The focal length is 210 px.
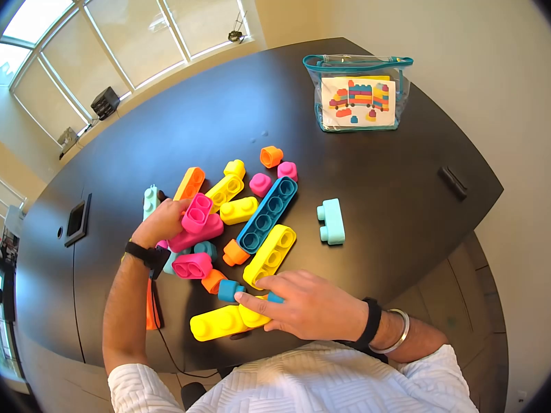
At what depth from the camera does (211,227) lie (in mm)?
434

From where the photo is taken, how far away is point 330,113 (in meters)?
0.526

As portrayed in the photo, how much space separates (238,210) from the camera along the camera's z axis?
45.9 cm

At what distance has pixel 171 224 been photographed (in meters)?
0.370

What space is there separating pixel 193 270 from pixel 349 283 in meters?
0.461

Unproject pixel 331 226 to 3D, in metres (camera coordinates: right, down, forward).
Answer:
(0.108, 0.040, 0.400)

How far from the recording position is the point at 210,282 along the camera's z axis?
0.392 m

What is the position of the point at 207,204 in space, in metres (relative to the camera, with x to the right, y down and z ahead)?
(-0.145, -0.003, 0.439)

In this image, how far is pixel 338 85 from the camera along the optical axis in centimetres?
47.6

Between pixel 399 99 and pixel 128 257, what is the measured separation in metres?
0.749

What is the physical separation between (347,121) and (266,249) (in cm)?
40.3

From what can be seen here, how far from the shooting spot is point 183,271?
394 millimetres

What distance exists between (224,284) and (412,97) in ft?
2.477

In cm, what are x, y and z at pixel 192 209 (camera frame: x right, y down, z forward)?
(-16.5, 0.7, 40.2)

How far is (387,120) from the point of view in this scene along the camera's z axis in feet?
1.666

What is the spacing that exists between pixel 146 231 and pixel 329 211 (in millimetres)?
346

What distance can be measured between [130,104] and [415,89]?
2.516m

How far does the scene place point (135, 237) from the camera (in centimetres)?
31.3
